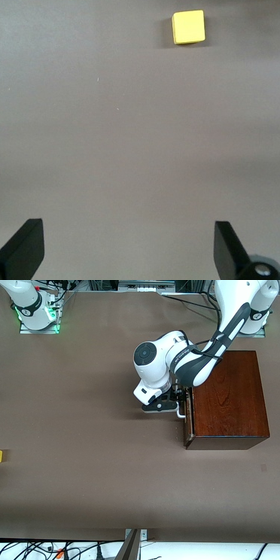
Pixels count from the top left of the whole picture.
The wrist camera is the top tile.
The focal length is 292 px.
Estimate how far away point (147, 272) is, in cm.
63.9
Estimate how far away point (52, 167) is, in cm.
59.3
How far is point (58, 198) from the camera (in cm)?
60.7
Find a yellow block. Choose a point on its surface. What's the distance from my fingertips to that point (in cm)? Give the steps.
Where the fingertips would meet: pixel (131, 228), depth ≈ 16.4 cm
Yellow block: pixel (188, 26), depth ≈ 48.3 cm
Forward = object depth - fingertip depth = 48.3 - 16.4 = 31.9 cm
Right of the fingertips ≈ 7.3 cm
Down from the fingertips ≈ -21.9 cm
Distance = √(forward² + right² + down²) = √(31.9² + 7.3² + (-21.9)²) = 39.4 cm
